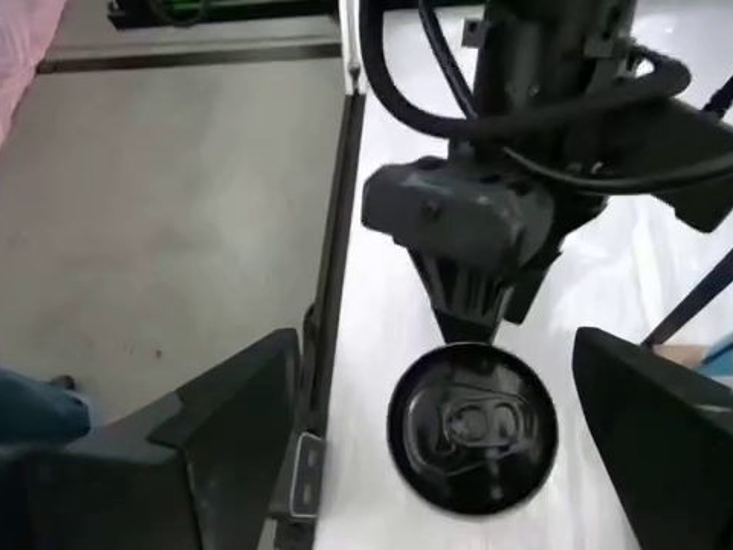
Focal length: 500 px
Query: Is the spot at <524, 222> more than 7.7 cm from where the picture was taken?
Result: Yes.
Query: Tell me if the spot at <535, 239> is nearer to the camera than 10 cm.
Result: No.
Query: What is the distance between the camera and the spot at <501, 181>?
Result: 14.5 cm.
Query: Which has the larger distance to the camera, the spot at <9, 381> or the spot at <434, 353>?
Result: The spot at <9, 381>.
Query: Please verify whether the lens is less than 30 cm from the spot at <707, 135>.
Result: Yes.
Query: Not the pixel distance, the real one: how far is the spot at <9, 381> from the spot at <535, 239>?
Result: 101.9 cm.
